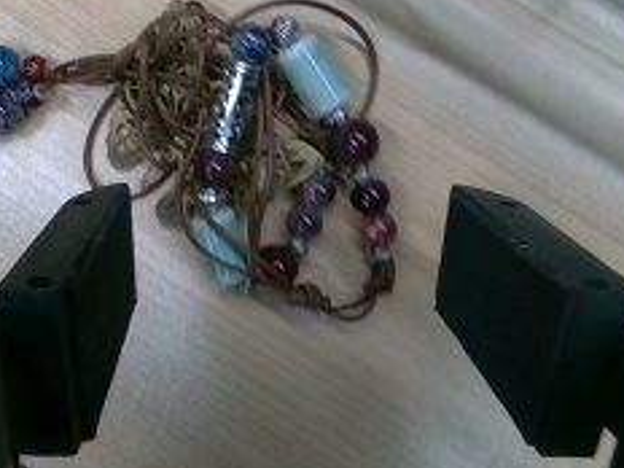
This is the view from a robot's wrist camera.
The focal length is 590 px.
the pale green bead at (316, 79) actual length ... 15 millimeters
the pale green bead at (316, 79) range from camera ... 116 millimeters
